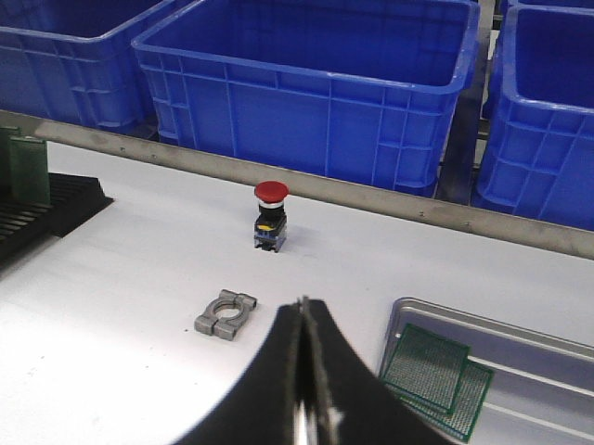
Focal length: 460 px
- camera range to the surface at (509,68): 53.2 cm.
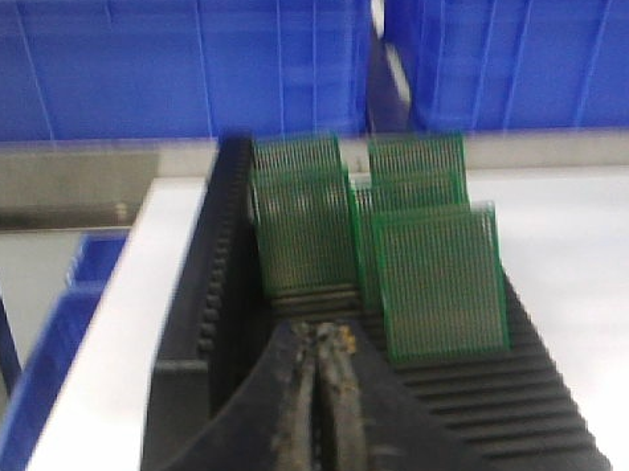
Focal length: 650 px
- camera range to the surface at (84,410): 34.3 cm.
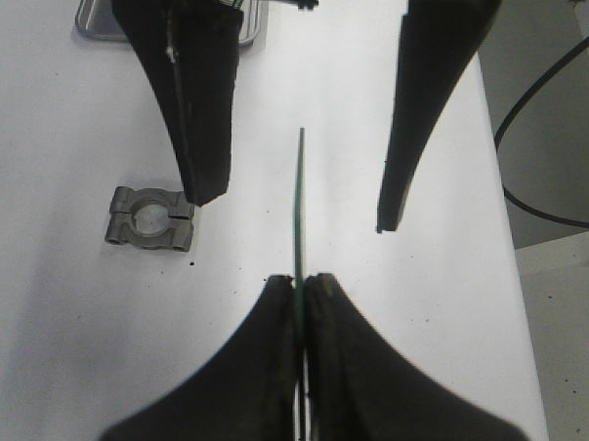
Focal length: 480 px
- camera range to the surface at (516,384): 28.8 cm.
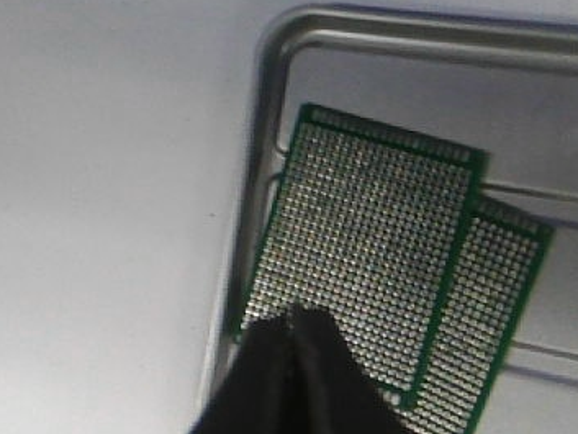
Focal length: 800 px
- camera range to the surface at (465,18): 24.2 cm.
